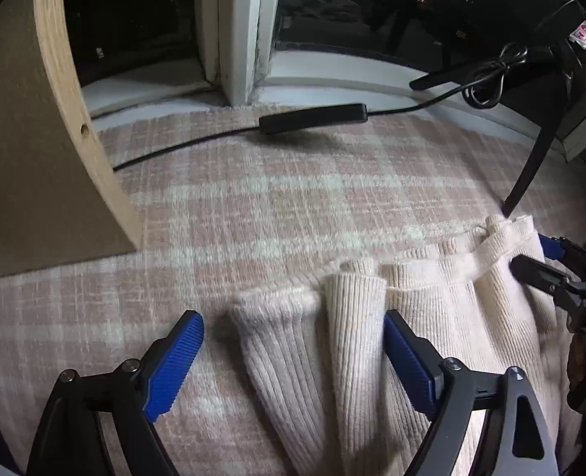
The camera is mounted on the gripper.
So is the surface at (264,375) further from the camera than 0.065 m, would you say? Yes
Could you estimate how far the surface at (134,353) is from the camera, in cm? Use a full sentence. From where the picture was taken, the surface at (134,353) is about 12 cm away.
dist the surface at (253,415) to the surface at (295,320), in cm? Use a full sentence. The Euclidean distance from the surface at (253,415) to the surface at (295,320) measures 7 cm.
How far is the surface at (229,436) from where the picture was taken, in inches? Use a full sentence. The surface at (229,436) has a depth from the camera of 4 in.
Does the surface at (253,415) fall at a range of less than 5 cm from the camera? No
